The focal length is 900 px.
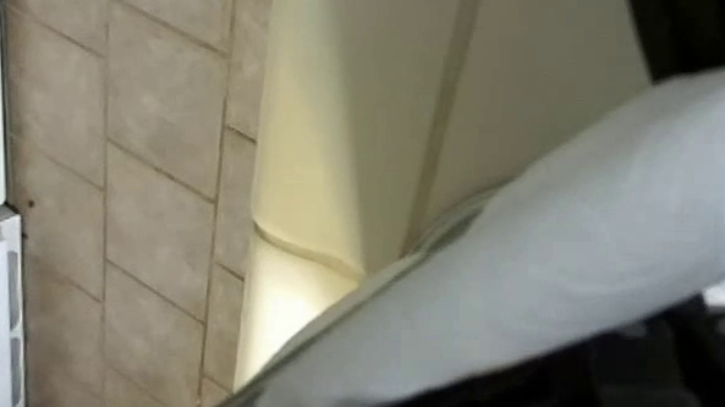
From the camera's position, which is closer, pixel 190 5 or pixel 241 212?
pixel 190 5

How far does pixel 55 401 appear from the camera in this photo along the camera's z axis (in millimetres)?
2453

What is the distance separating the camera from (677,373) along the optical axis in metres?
0.114

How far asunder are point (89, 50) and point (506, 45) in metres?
1.755

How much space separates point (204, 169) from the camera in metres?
1.762

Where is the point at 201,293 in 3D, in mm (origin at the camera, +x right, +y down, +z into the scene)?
(-328, 187, 1910)

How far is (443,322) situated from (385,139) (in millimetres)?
106

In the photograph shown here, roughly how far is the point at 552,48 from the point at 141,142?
172.5 centimetres

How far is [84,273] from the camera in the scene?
214.2 cm

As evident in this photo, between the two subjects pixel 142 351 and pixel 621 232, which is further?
pixel 142 351

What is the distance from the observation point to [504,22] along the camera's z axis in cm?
19.2

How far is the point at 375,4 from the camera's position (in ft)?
0.680

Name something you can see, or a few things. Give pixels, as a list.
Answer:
- paper towel sheet (679, 169)

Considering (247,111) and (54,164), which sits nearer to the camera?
(247,111)

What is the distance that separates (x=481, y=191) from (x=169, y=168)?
1.659m

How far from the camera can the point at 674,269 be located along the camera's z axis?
125 millimetres

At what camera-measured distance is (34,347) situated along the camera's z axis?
2.409 meters

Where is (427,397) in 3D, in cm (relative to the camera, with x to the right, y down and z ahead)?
(0.8, 2.4, 11.1)
